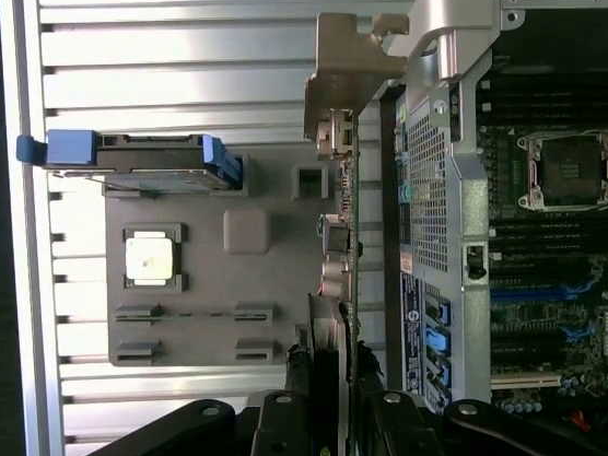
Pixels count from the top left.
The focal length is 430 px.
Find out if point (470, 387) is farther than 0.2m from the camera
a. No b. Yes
b
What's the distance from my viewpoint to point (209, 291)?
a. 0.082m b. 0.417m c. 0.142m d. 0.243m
b
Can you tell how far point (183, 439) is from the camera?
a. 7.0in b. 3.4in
b
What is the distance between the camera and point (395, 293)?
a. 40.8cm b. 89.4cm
a
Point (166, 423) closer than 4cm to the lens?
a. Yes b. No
b
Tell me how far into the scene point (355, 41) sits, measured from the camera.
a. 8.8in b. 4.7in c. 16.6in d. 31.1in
b
